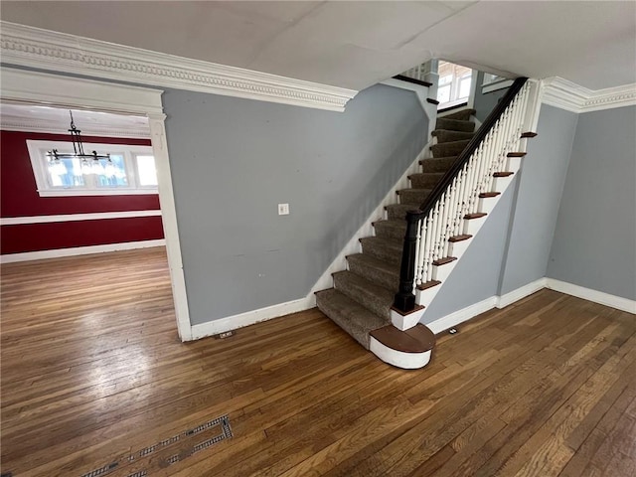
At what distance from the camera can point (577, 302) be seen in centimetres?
313

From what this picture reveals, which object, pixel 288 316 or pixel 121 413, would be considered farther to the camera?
pixel 288 316

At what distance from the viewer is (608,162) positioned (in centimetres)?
291

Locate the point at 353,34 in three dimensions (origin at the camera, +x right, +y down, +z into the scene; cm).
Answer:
(21, -123, 151)

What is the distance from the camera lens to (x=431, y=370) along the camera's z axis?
6.61 ft

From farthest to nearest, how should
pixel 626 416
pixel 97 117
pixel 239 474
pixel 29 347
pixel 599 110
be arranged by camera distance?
pixel 97 117 > pixel 599 110 > pixel 29 347 > pixel 626 416 > pixel 239 474

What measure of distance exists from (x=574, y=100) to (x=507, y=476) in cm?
371

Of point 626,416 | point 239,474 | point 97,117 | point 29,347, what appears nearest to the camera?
point 239,474

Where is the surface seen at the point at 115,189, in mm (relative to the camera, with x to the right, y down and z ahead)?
(-4196, -1021, 5191)

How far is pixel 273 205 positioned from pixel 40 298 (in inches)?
134

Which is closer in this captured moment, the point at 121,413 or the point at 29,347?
the point at 121,413

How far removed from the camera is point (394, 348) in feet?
6.56

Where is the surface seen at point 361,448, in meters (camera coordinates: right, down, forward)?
(0.25, 1.20, 1.42)

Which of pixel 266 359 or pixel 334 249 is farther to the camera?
pixel 334 249

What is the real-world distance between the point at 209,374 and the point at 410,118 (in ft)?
11.7

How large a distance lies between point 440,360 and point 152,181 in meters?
6.36

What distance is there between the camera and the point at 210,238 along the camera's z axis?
2311mm

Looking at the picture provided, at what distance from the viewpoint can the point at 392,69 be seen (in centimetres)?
203

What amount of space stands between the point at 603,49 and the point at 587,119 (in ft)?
5.58

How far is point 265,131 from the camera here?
2350 millimetres

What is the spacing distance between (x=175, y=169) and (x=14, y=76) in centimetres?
95

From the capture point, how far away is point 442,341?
7.83 ft

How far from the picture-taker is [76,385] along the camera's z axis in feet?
6.19
